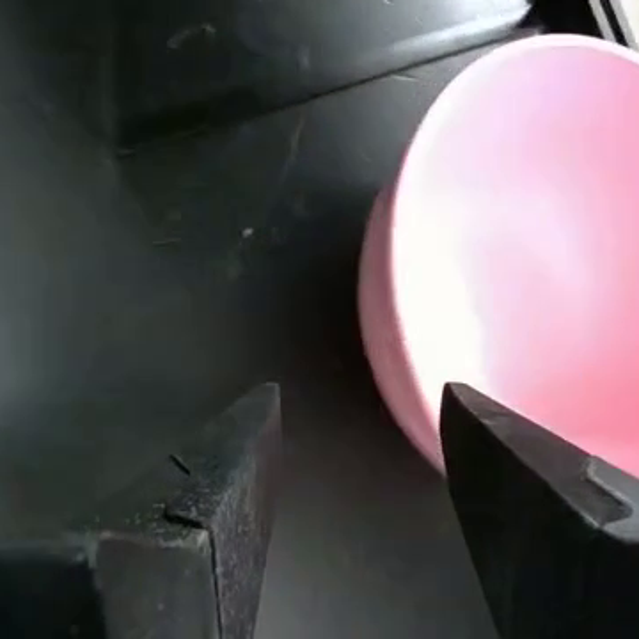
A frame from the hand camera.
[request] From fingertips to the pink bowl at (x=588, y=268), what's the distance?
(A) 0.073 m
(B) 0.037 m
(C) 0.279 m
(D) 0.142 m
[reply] (D) 0.142 m
